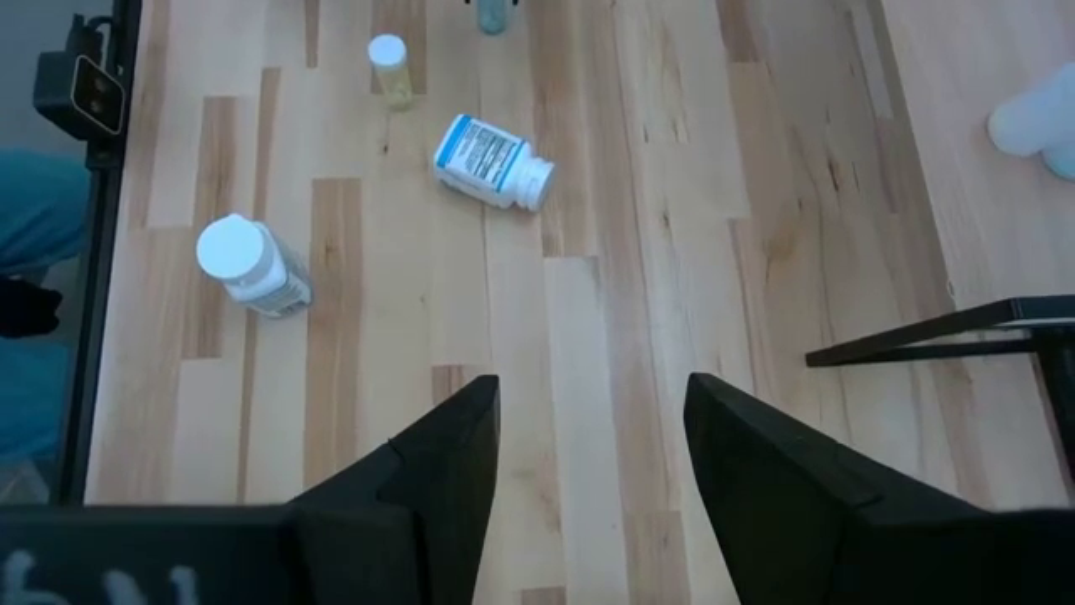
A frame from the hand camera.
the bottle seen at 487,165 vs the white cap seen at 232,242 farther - the bottle
